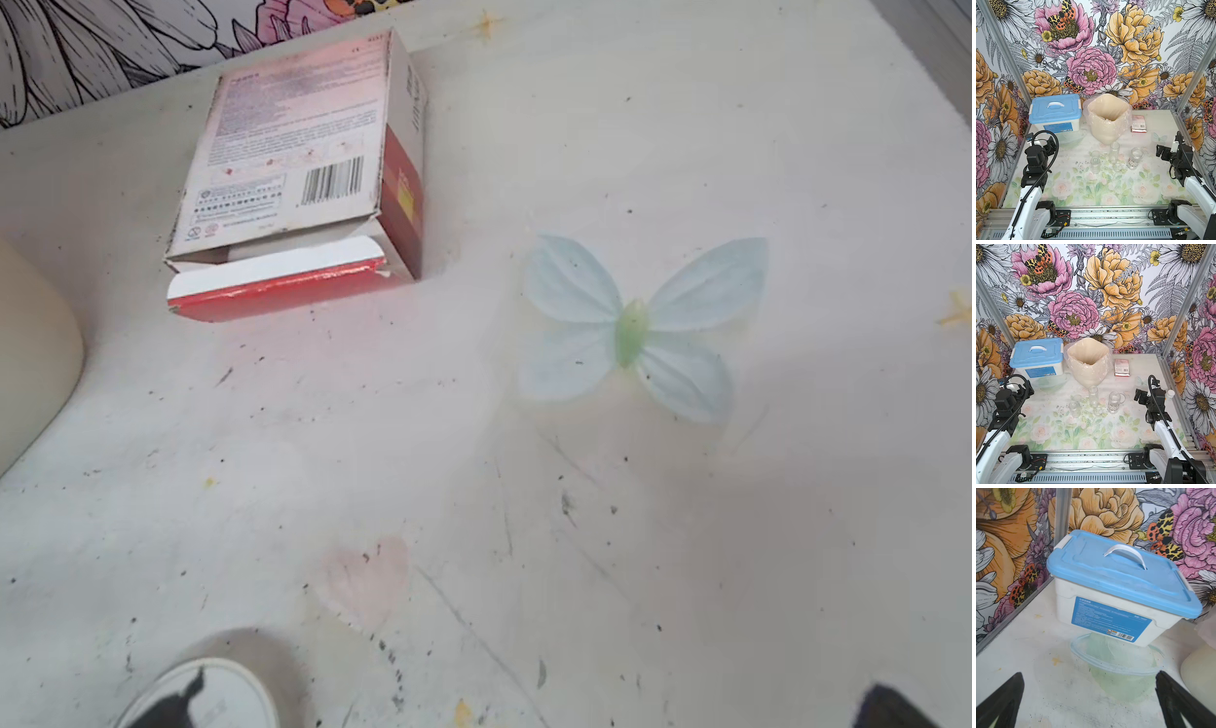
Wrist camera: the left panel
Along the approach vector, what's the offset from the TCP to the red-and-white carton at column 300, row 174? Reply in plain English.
The red-and-white carton at column 300, row 174: 9.6 inches.
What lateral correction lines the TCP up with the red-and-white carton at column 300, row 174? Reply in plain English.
4.1 inches left.
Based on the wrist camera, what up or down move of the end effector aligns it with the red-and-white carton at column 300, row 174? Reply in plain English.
It's 0.8 inches up.
